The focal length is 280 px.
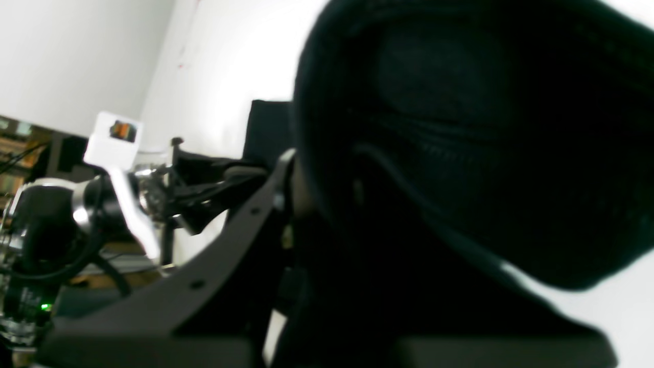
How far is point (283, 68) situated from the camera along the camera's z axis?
0.385m
